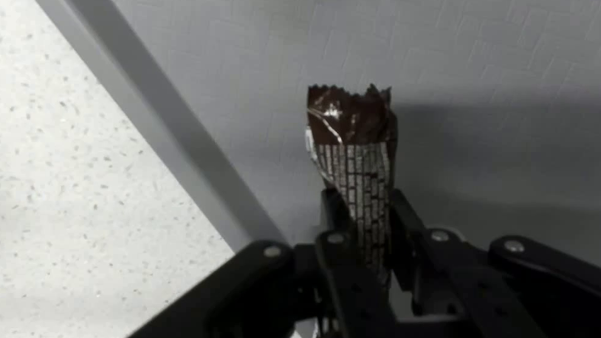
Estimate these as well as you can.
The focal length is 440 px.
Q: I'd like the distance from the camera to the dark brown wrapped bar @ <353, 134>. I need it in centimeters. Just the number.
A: 14.6
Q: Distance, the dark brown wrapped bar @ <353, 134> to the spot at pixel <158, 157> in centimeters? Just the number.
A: 9.3
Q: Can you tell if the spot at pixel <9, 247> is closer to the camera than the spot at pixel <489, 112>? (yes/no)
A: No
